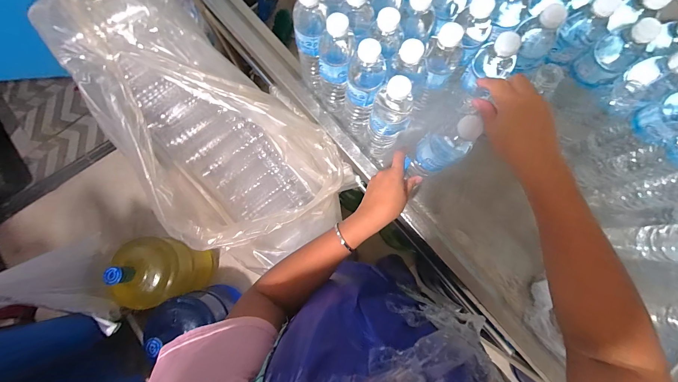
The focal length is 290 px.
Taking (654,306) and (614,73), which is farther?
(654,306)

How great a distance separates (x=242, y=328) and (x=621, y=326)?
0.390 m

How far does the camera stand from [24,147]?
157.7 centimetres

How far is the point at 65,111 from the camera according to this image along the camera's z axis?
1574mm

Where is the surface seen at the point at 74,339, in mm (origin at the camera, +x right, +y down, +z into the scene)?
(-772, 432, 857)

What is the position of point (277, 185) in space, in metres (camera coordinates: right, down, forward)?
(-0.189, -0.017, 0.906)

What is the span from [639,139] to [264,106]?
0.630m

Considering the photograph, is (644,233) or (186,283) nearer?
(644,233)

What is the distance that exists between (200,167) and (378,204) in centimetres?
57.2

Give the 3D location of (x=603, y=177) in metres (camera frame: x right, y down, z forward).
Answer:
(0.490, -0.025, 0.543)

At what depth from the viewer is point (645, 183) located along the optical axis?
0.528 m

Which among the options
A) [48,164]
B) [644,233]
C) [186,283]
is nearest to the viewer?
[644,233]

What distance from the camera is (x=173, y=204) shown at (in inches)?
23.74

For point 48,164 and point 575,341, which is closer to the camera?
point 575,341

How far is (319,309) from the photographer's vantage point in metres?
0.339

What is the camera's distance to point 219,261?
4.595 feet

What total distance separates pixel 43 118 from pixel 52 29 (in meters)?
1.559

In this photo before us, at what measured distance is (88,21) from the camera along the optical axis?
1.634 ft

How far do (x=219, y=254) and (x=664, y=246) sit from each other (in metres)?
1.456

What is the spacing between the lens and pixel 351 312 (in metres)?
0.330

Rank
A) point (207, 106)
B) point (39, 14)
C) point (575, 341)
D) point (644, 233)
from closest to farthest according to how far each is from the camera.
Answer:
point (575, 341)
point (39, 14)
point (644, 233)
point (207, 106)

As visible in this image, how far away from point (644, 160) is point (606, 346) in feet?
1.205

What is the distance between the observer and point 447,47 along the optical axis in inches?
16.60
